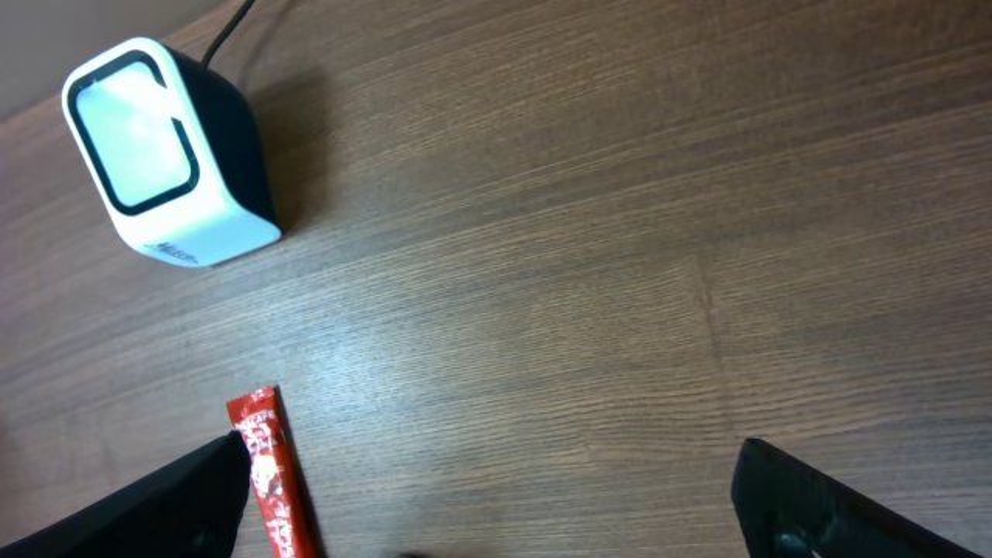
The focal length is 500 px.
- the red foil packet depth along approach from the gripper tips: 7.7 inches
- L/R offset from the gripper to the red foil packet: left by 6.4 inches
